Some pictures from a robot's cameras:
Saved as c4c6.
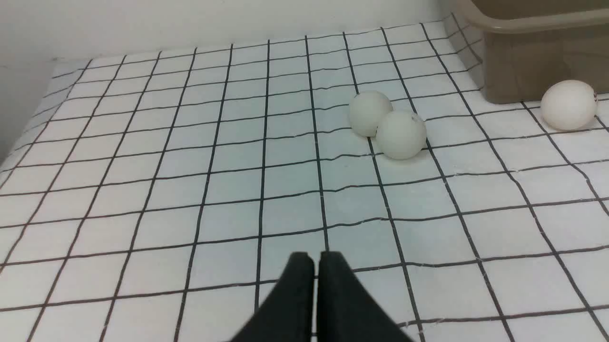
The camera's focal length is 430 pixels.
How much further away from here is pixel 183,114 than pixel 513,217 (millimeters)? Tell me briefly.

Just about 152mm.

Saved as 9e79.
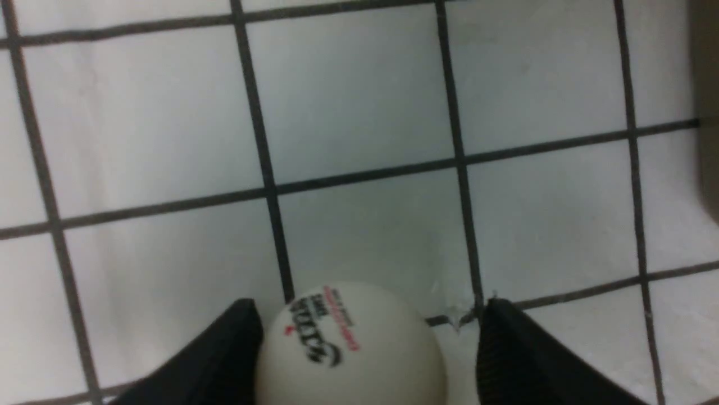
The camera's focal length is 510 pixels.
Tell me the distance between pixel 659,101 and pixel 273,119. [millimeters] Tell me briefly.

~100mm

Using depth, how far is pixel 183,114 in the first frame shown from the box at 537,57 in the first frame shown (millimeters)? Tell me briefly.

Looks like 329mm.

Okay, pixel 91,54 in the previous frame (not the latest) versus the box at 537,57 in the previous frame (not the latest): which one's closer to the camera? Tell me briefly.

It's the box at 537,57 in the previous frame (not the latest).

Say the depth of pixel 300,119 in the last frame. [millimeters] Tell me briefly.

The camera is 120mm from pixel 300,119 in the last frame.

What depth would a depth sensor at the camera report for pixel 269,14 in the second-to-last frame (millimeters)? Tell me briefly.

Close to 535mm.

